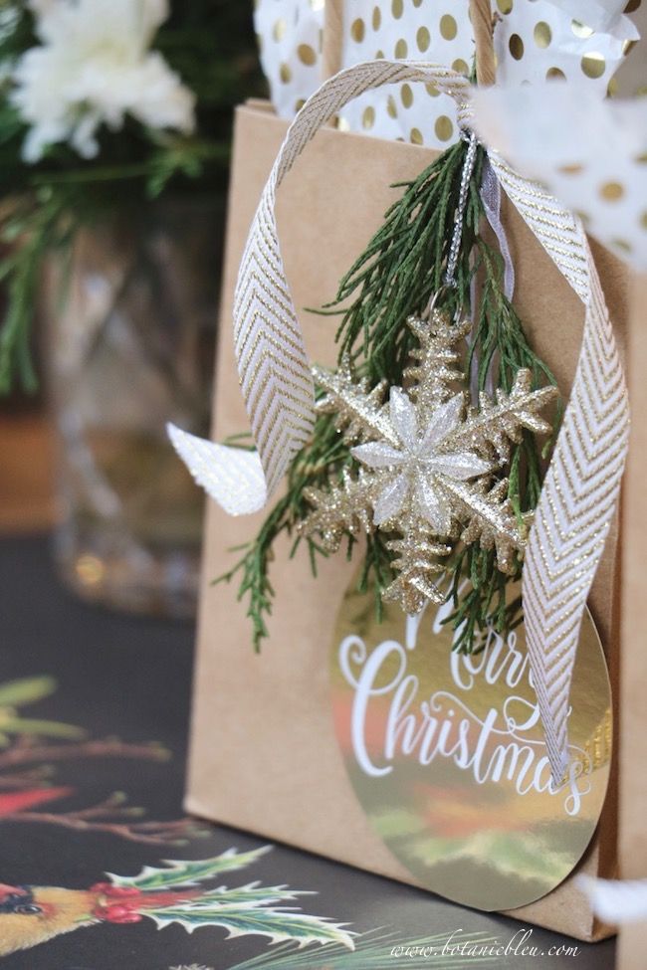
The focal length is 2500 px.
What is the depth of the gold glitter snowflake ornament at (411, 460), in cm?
60.0
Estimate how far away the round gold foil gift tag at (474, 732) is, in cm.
62.2
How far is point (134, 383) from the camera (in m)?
0.867
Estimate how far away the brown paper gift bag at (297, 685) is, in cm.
65.8
